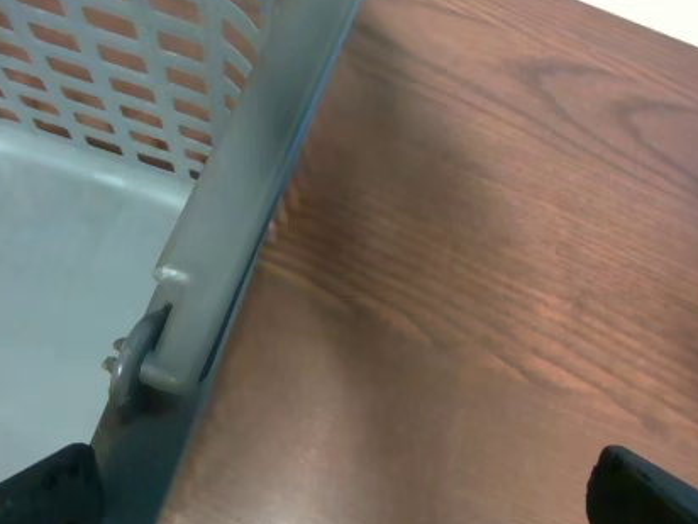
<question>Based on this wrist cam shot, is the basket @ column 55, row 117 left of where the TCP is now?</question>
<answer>yes</answer>
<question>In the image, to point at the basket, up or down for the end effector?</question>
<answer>up</answer>
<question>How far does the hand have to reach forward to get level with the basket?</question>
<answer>0.282 m</answer>
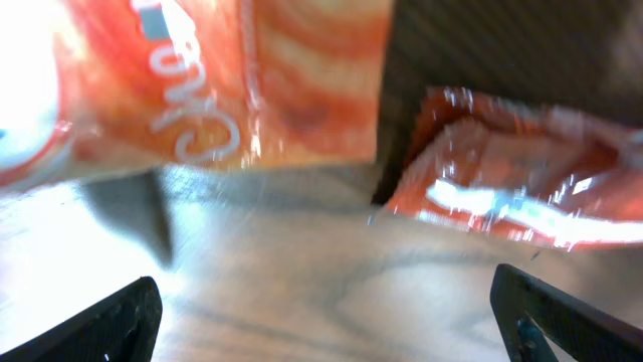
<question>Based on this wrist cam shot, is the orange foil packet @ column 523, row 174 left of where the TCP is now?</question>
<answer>no</answer>
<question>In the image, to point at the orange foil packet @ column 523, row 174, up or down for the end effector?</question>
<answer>up</answer>
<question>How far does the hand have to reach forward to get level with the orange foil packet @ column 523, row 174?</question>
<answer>0.012 m</answer>
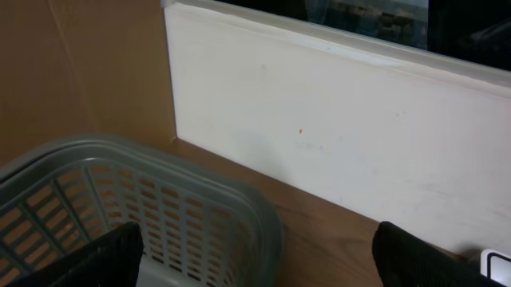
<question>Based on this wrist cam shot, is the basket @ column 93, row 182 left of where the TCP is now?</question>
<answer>yes</answer>
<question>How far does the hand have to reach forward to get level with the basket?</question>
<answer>0.213 m</answer>
